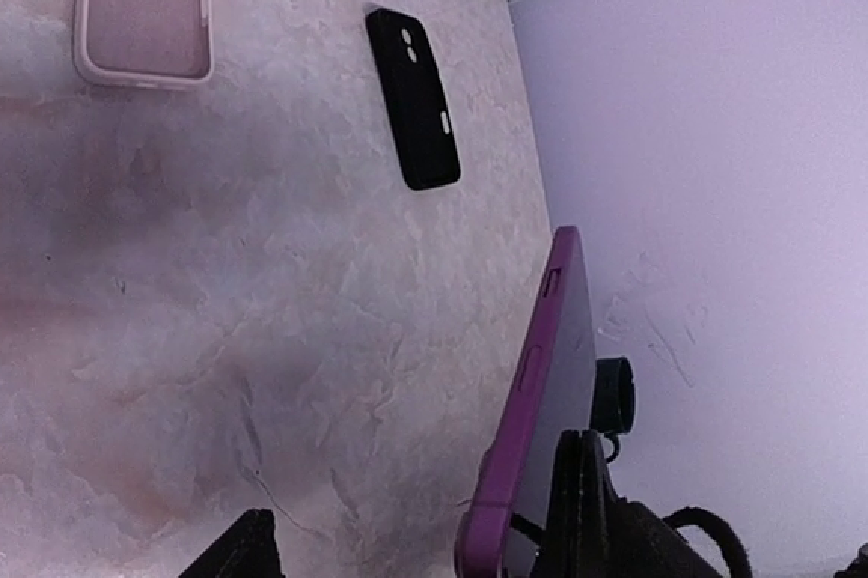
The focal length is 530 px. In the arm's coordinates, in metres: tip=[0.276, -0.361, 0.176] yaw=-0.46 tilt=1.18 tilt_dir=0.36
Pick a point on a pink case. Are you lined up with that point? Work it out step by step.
Pink case: pixel (142, 26)
Spot straight below the gripper: (444, 535)
Offset right in the picture ~ -0.019 m
Offset up in the picture ~ 0.203 m
Picture right, in the arm's axes = (cos(yaw), sin(yaw)) = (cos(-0.46), sin(-0.46)) = (0.896, -0.444)
Picture up, in the arm's axes = (-sin(yaw), cos(yaw)) = (0.444, 0.896)
Move = offset right * picture right + offset up * picture up = -0.019 * (0.896, -0.444) + 0.203 * (0.444, 0.896) = (0.073, 0.190) m
Target = tip + move = (0.276, -0.361) + (0.073, 0.190) = (0.349, -0.171) m
Length of the move = sqrt(0.073**2 + 0.190**2) = 0.204 m
Lined up (within 0.02 m)? 0.204 >= 0.02, so no
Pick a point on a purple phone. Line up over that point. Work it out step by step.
Purple phone: pixel (537, 420)
Spot straight below the gripper: (444, 535)
Offset right in the picture ~ 0.018 m
Offset up in the picture ~ 0.022 m
Picture right, in the arm's axes = (cos(yaw), sin(yaw)) = (cos(-0.46), sin(-0.46)) = (0.896, -0.444)
Picture up, in the arm's axes = (-sin(yaw), cos(yaw)) = (0.444, 0.896)
Move = offset right * picture right + offset up * picture up = 0.018 * (0.896, -0.444) + 0.022 * (0.444, 0.896) = (0.026, 0.012) m
Target = tip + move = (0.276, -0.361) + (0.026, 0.012) = (0.302, -0.349) m
Length of the move = sqrt(0.026**2 + 0.012**2) = 0.029 m
Already lined up (within 0.02 m)? 0.029 >= 0.02, so no
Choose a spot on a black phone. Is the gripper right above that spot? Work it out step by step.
Black phone: pixel (407, 66)
Spot straight below the gripper: (444, 535)
Offset right in the picture ~ 0.201 m (measured in the arm's xy plane; from this camera angle, the point appears left of the landing spot)
Offset up in the picture ~ 0.306 m
Picture right, in the arm's axes = (cos(yaw), sin(yaw)) = (cos(-0.46), sin(-0.46)) = (0.896, -0.444)
Picture up, in the arm's axes = (-sin(yaw), cos(yaw)) = (0.444, 0.896)
Move = offset right * picture right + offset up * picture up = 0.201 * (0.896, -0.444) + 0.306 * (0.444, 0.896) = (0.316, 0.185) m
Target = tip + move = (0.276, -0.361) + (0.316, 0.185) = (0.592, -0.176) m
Length of the move = sqrt(0.316**2 + 0.185**2) = 0.366 m
Lined up (within 0.02 m)? 0.366 >= 0.02, so no
